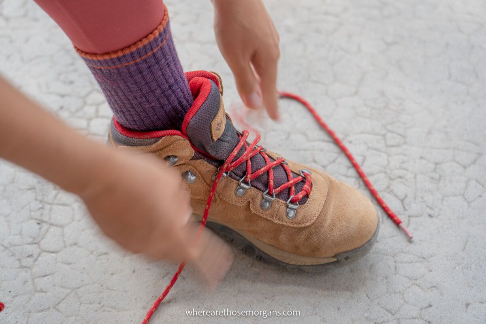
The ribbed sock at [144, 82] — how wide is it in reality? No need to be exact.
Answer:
8 cm, roughly.
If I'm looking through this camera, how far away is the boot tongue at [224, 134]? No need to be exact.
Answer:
Looks like 48 cm.
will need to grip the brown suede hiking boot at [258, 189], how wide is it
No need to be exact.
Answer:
About 9 cm, judging by the image.
